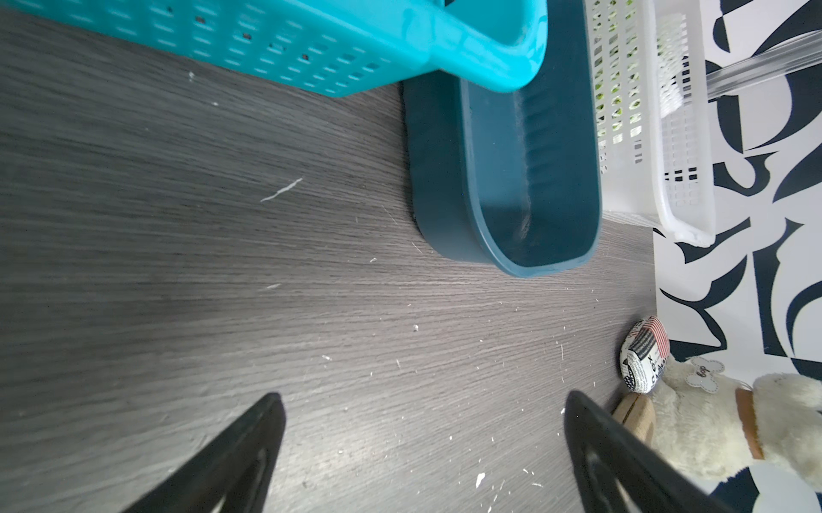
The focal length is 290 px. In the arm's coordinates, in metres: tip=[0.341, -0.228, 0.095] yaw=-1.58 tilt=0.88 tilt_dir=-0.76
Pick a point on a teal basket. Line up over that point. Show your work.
Teal basket: at (326, 47)
Going straight down, the gripper lands at: (326, 362)
Gap right in the picture ≈ -0.029 m
Gap up in the picture ≈ 0.119 m
Picture right, in the arm's axes = (cos(yaw), sin(yaw)) = (cos(-1.58), sin(-1.58)) = (-0.009, -1.000)
Picture up, in the arm's axes = (-sin(yaw), cos(yaw)) = (1.000, -0.009)
Move = gap right × picture right + gap up × picture up = -0.029 × (-0.009, -1.000) + 0.119 × (1.000, -0.009) = (0.119, 0.028) m
Goal = tip + move = (0.341, -0.228) + (0.119, 0.028) = (0.460, -0.200) m
Length of the move = √(0.119² + 0.028²) = 0.122 m
Lined up to begin with (within 0.02 m)? 0.122 ≥ 0.02, so no
